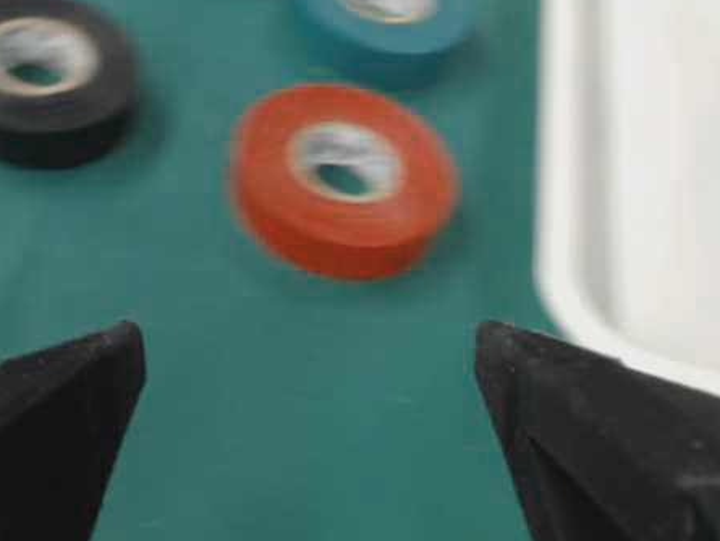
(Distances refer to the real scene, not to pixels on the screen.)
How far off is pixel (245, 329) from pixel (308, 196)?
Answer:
1.9in
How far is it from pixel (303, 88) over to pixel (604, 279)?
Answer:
5.0in
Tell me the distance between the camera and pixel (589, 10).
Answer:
18.9in
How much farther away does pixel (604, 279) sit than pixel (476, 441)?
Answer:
2.2in
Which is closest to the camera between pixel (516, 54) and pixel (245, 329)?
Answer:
Pixel (245, 329)
